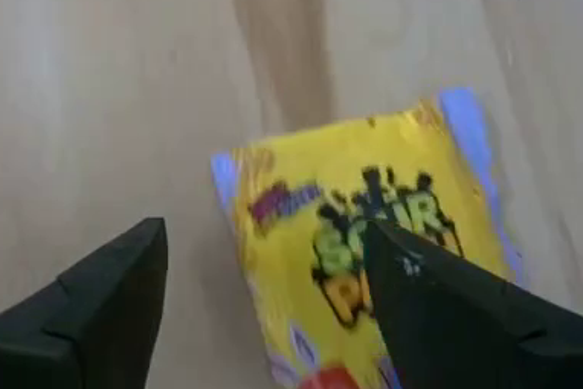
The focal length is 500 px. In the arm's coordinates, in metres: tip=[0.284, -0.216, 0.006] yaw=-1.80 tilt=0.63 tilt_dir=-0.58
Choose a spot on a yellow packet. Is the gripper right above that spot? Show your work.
Yellow packet: at (333, 203)
Going straight down, the gripper lands at: (255, 248)
Gap right in the image ≈ 0.021 m
Gap up in the image ≈ 0.011 m
Image right, in the arm's axes = (cos(yaw), sin(yaw)) = (cos(-1.80), sin(-1.80)) = (-0.227, -0.974)
Image up, in the arm's axes = (-sin(yaw), cos(yaw)) = (0.974, -0.227)
Move = gap right * image right + gap up * image up = 0.021 * (-0.227, -0.974) + 0.011 * (0.974, -0.227) = (0.006, -0.023) m
Goal = tip + move = (0.284, -0.216) + (0.006, -0.023) = (0.290, -0.239) m
Length of the move = sqrt(0.006^2 + (-0.023)^2) = 0.024 m
Lined up (within 0.02 m)? 0.024 >= 0.02, so no
